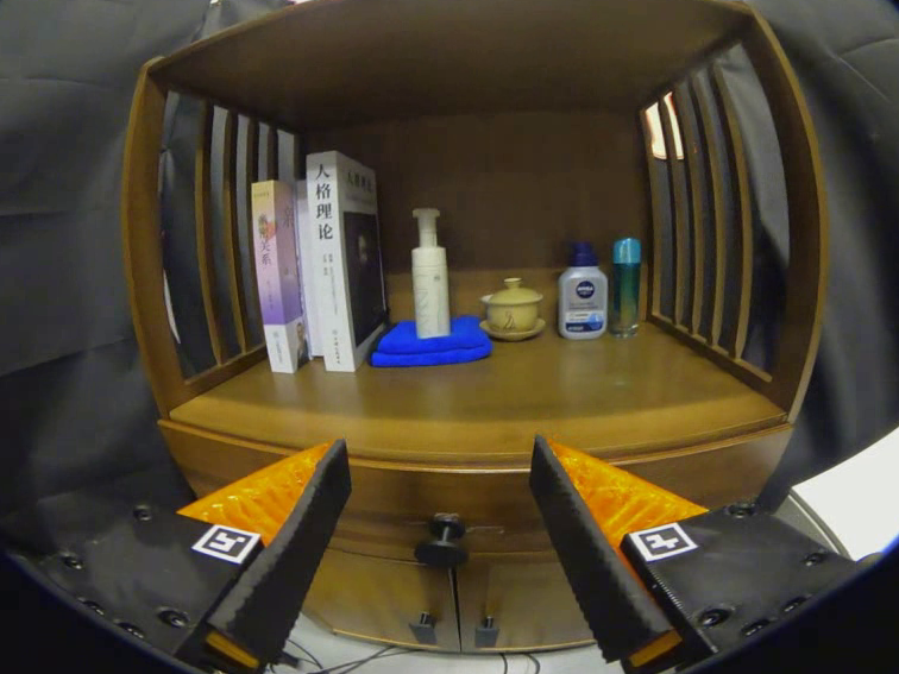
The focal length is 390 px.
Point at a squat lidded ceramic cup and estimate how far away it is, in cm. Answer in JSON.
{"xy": [513, 309], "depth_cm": 45.6}
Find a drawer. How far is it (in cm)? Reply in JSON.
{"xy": [444, 499], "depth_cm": 22.8}
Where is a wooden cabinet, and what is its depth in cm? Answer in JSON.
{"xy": [461, 206], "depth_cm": 53.8}
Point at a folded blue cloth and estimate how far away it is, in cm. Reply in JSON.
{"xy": [435, 350], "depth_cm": 40.7}
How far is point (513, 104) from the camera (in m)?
0.468
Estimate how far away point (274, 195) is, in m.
0.361
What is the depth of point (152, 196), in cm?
25.7
